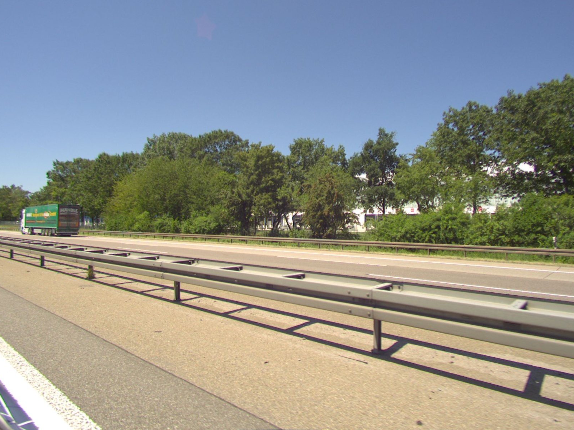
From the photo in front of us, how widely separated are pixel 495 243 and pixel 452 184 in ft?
41.6

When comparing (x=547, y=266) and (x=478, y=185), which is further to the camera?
(x=478, y=185)

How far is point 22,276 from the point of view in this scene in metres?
9.54

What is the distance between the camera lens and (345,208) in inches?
1160

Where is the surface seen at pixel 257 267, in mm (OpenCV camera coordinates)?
(-1076, 1850, 12948)

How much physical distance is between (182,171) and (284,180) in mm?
17231

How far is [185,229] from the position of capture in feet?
140

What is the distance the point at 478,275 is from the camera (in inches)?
479

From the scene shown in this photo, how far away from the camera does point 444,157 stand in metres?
42.0

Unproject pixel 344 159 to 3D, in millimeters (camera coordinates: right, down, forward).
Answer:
(7527, -7033, 47181)

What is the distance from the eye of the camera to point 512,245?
2151 centimetres

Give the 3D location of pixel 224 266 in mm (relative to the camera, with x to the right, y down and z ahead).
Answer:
(-2274, 1820, 12903)

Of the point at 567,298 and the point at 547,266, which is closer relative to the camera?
the point at 567,298

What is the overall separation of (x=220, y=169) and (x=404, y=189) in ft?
92.2

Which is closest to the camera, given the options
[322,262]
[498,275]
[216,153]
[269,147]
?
[498,275]

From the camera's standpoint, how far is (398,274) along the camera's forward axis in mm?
12044

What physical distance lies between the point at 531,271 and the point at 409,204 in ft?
102

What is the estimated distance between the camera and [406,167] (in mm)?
41402

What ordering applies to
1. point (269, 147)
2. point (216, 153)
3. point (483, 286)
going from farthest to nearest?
point (216, 153), point (269, 147), point (483, 286)

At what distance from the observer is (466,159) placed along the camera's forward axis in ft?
116

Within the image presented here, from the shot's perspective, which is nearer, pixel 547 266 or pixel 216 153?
pixel 547 266

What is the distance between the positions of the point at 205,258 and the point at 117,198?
56873 mm

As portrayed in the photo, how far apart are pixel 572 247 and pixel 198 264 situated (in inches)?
767
